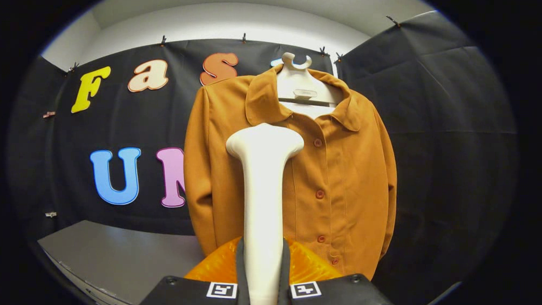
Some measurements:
est. distance the jacket at x=341, y=178 to the garment steamer at x=264, y=198: 220 millimeters
distant one of the jacket at x=341, y=178, the garment steamer at x=264, y=198: The jacket
depth to the spot at x=347, y=146: 311 millimeters
camera proximity the spot at x=333, y=107 vs the spot at x=268, y=231: The spot at x=268, y=231
the spot at x=332, y=156 camera range: 302 millimeters
depth at the spot at x=309, y=204: 281 millimeters
the spot at x=131, y=164 ↔ the spot at x=309, y=204 distance: 768 millimeters
the spot at x=323, y=285 distance to camera: 57 millimeters
